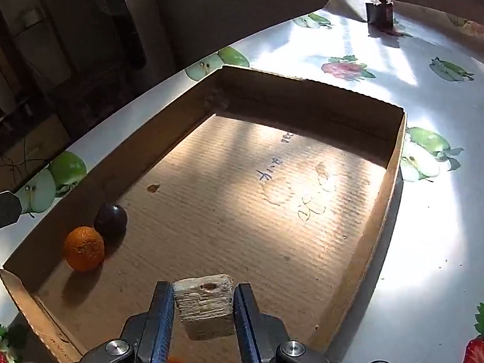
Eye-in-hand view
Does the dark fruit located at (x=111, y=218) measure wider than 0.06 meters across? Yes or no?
No.
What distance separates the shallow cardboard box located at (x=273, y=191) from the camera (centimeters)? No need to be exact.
~22 centimeters.
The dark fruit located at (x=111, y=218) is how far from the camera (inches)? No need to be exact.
~9 inches.
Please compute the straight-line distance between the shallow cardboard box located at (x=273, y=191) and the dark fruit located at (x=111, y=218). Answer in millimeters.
~126 millimeters.
